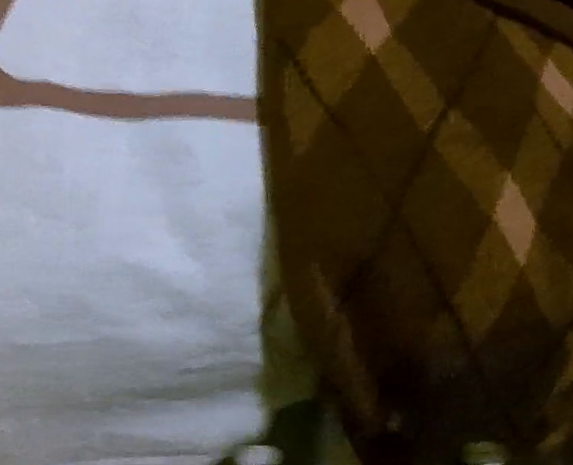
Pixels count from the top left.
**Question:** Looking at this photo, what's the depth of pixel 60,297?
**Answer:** About 8.8cm

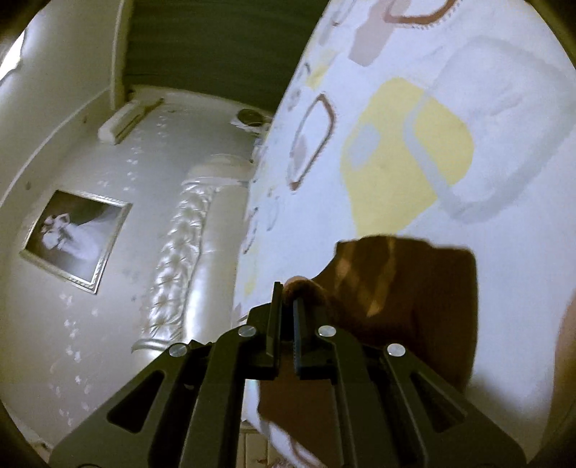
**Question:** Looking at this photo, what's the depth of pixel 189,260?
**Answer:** About 125.9cm

